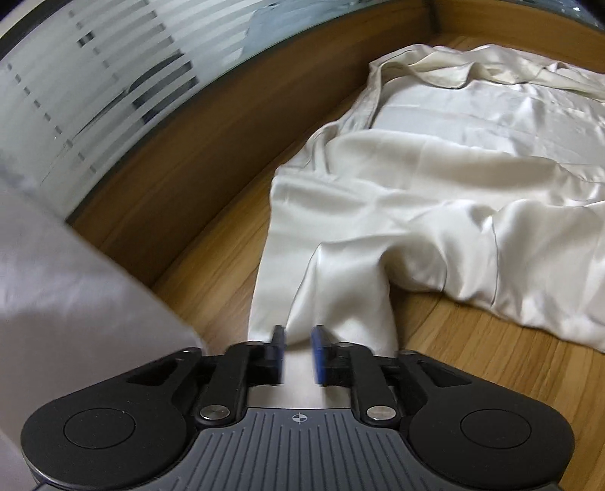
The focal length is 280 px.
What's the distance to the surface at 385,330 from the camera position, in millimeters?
It's about 171 millimeters away.
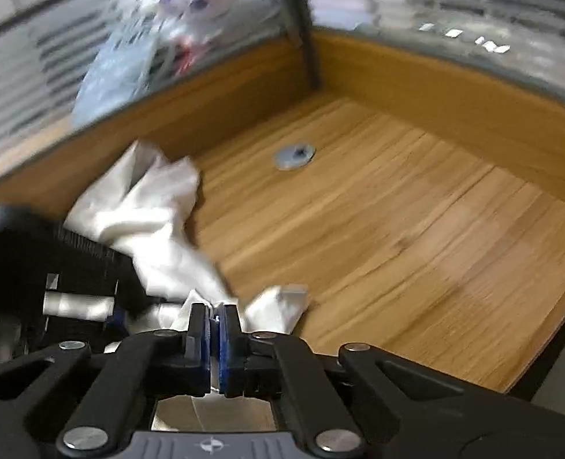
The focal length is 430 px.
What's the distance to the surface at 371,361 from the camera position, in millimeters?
It's about 86 millimeters away.
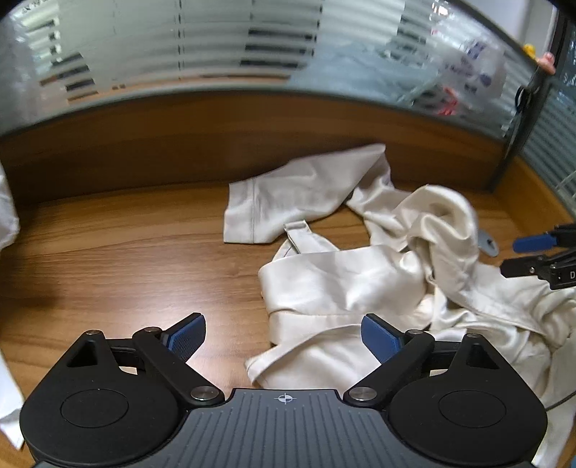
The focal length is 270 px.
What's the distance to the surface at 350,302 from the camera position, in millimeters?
It's about 227 millimeters away.
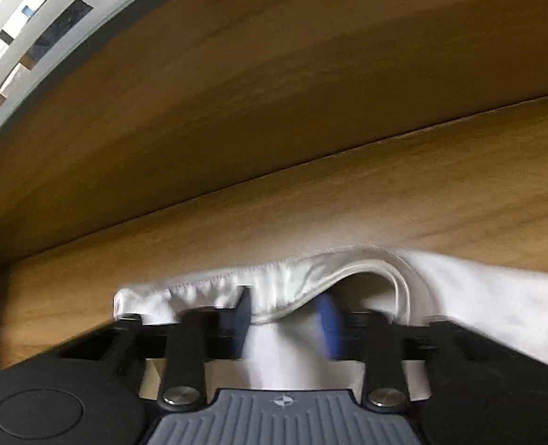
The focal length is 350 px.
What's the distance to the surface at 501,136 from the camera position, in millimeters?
It's about 143 millimeters away.
